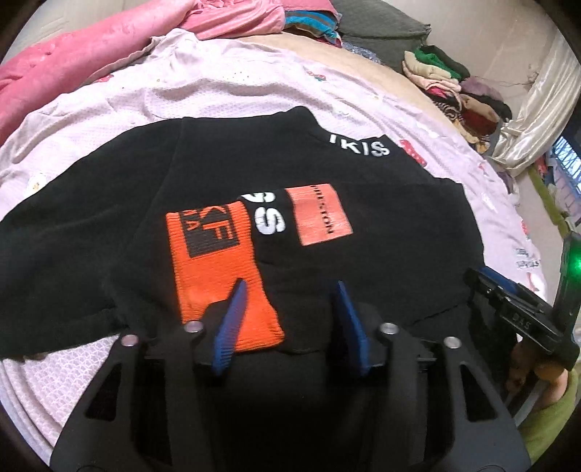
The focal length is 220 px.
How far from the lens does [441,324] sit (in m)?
0.142

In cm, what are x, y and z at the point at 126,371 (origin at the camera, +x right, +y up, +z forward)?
(-5.1, -4.4, 4.5)

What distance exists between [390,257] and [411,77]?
73.06 inches

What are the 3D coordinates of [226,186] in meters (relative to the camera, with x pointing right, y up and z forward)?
(-0.042, 0.030, 0.142)

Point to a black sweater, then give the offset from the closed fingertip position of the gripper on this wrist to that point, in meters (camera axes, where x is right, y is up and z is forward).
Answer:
(381, 254), offset (0.069, 0.018, 0.026)

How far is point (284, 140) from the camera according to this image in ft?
0.620

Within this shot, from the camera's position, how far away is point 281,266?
0.127 metres

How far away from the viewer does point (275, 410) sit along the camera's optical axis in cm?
8.5

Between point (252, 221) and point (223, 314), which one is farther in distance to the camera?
point (252, 221)

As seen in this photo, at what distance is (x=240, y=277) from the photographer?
0.114 m

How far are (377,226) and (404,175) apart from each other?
0.355ft

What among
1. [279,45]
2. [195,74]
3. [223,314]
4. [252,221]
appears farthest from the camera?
[279,45]

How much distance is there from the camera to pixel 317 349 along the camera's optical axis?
0.109 meters

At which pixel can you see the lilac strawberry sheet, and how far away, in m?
[181,90], 0.189 m

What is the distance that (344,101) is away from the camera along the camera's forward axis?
0.345 meters

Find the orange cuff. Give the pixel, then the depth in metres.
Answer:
[214,275], 0.111 metres

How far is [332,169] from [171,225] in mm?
139

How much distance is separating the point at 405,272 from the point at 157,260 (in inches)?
6.63

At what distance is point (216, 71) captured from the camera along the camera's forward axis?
252mm

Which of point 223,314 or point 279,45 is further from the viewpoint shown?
point 279,45
